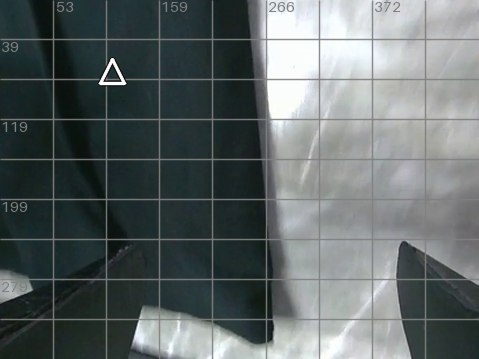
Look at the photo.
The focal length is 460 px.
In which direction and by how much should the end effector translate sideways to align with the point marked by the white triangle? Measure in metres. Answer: left by 0.066
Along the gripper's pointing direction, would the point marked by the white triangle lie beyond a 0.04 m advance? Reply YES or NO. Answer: YES
